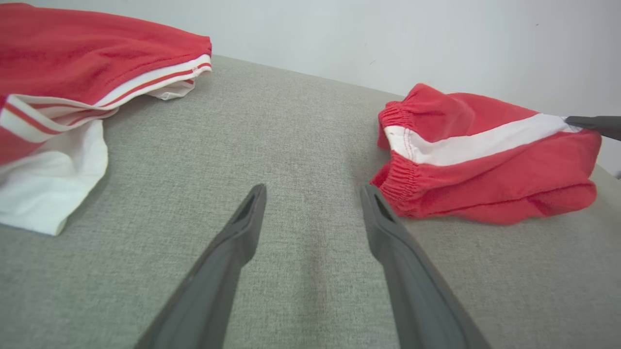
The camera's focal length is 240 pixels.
* **the spot at <468, 256> z distance from camera:** 0.166 metres.
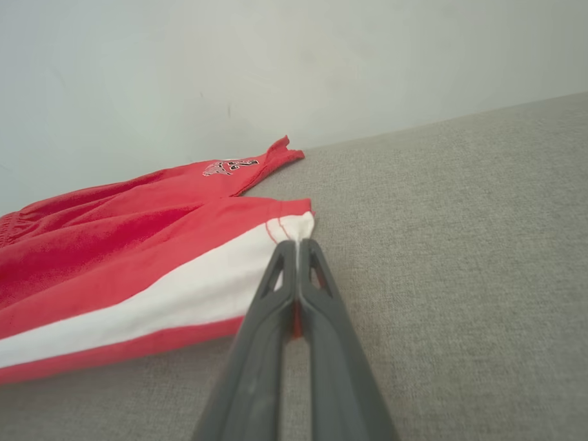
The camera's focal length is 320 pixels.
* **the pale wall at pixel <217, 61> z distance from camera:** 0.462 metres.
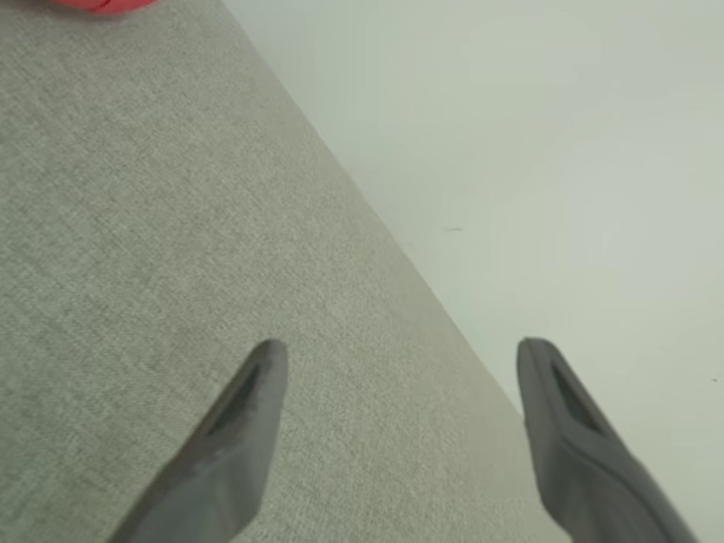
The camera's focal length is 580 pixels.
* **the spot at <19, 21> z distance from camera:** 0.187 metres.
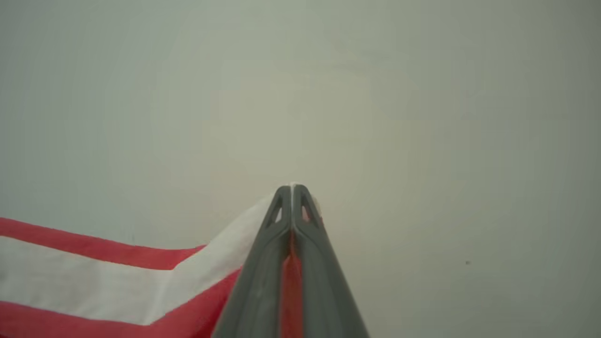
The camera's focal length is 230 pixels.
* **the spot at <211, 25> z distance from camera:** 0.342 metres.
